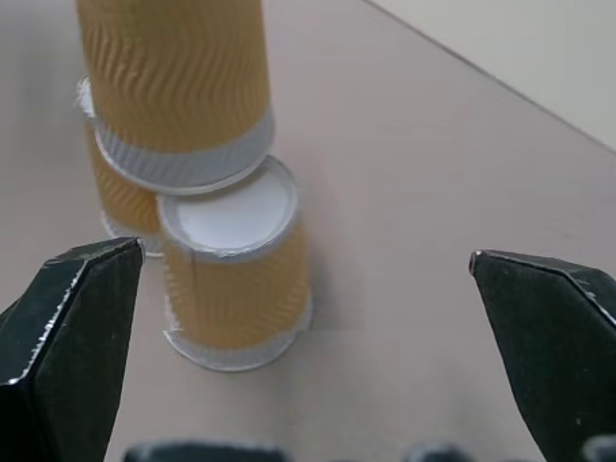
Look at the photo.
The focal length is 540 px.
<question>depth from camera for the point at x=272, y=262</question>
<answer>about 19.3 centimetres</answer>
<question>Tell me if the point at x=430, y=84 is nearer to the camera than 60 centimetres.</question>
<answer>yes</answer>
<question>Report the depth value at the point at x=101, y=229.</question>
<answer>about 28.4 centimetres</answer>
